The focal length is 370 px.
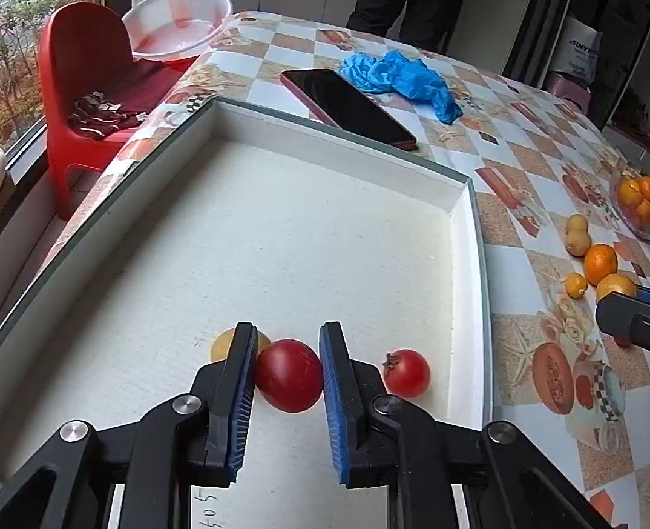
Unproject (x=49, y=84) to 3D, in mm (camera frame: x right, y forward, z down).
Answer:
(-579, 565, -377)

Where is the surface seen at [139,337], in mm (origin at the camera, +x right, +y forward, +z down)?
(-88, 161, 36)

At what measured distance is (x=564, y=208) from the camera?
351 mm

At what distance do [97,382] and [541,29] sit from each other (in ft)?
6.18

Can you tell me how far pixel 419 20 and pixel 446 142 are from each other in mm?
1032

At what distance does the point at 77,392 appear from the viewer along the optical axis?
134 millimetres

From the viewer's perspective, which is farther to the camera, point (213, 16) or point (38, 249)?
point (213, 16)

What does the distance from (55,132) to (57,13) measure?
11.23 inches

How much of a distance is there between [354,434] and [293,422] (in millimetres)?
89

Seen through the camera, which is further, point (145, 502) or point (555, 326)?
point (555, 326)

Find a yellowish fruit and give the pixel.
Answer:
(225, 345)

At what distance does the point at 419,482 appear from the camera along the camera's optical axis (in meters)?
0.06

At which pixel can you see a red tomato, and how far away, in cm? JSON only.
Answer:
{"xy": [288, 375], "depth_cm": 10.9}

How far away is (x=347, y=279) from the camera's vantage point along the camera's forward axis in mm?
218

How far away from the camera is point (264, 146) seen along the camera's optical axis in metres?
0.28

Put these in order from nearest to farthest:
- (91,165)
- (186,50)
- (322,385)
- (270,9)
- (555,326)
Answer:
(322,385) < (555,326) < (91,165) < (186,50) < (270,9)

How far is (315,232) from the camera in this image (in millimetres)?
236

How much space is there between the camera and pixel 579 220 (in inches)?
11.89

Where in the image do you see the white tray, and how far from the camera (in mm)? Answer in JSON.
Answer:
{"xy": [316, 223], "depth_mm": 241}

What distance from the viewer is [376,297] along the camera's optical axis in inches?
8.46
